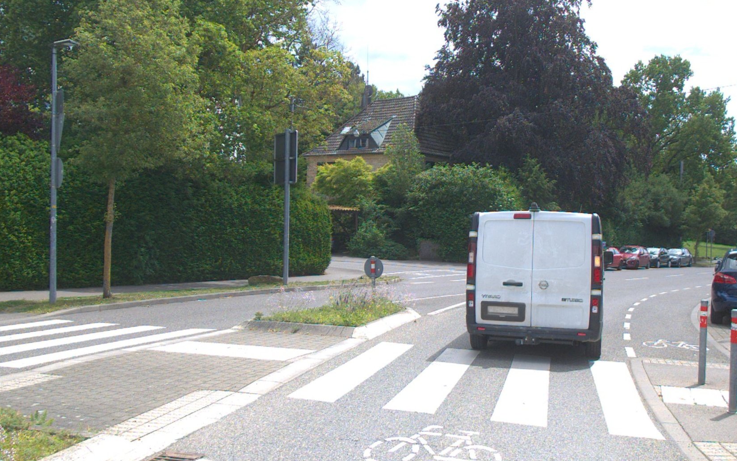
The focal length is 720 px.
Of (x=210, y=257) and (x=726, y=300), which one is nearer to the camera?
(x=726, y=300)

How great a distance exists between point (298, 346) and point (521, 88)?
41285mm

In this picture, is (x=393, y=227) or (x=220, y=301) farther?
(x=393, y=227)

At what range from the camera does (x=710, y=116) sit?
218ft

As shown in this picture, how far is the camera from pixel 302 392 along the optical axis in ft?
23.8

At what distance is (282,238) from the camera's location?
2664 centimetres

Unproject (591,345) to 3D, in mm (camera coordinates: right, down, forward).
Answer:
(2840, 1395, 9094)

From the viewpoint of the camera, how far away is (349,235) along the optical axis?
47506 millimetres

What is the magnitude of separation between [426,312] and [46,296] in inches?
381

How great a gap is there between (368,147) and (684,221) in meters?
28.5

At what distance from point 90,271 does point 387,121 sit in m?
36.1

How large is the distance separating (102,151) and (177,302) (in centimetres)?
377

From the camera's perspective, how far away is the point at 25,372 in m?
8.05

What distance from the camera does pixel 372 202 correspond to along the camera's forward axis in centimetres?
4401

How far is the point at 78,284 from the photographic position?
789 inches

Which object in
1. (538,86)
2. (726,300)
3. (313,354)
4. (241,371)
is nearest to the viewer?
(241,371)

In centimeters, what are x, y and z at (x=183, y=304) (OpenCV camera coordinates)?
(-423, 162, 1652)

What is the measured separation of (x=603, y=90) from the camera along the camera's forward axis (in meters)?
48.4

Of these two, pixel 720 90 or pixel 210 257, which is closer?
pixel 210 257

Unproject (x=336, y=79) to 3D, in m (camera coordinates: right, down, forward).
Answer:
(-1.07, -4.82, 24.21)

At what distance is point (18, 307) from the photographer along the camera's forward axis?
15.9 meters

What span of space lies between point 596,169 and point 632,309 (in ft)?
102

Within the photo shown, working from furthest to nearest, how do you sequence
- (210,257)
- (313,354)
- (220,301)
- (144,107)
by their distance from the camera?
(210,257)
(220,301)
(144,107)
(313,354)
